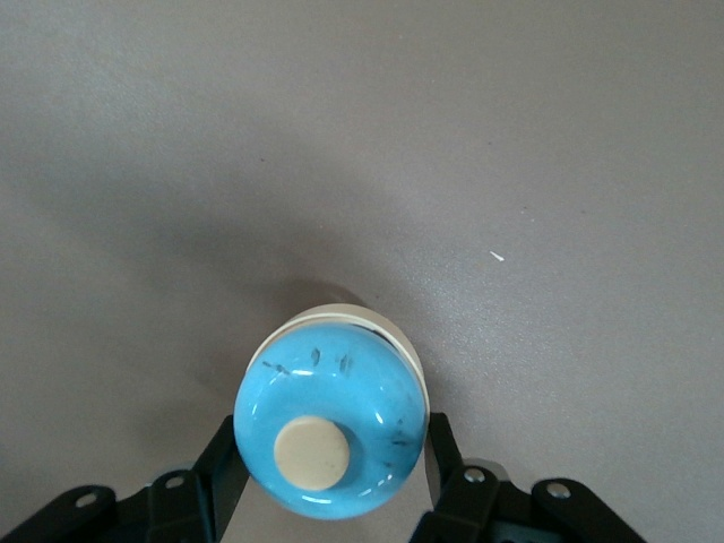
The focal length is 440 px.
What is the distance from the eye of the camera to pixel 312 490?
0.390 ft

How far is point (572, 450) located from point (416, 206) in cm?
12.2

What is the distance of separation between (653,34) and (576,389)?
15.2 centimetres

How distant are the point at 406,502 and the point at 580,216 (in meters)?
0.140

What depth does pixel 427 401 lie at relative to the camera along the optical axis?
0.447ft

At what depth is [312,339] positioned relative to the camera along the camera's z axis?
125mm

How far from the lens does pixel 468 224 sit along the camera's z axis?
18.1cm

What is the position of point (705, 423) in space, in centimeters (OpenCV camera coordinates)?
(14.4, 6.4, 18.4)

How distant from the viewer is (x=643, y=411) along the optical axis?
0.183 meters

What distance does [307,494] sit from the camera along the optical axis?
0.393 feet

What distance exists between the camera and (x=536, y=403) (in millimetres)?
182

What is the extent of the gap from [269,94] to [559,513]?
171 millimetres

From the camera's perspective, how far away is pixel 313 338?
126 millimetres

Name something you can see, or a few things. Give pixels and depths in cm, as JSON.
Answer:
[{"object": "blue bell", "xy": [330, 428], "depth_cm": 11.3}]

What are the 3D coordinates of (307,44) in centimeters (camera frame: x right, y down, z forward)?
(-2.4, -9.4, 17.8)
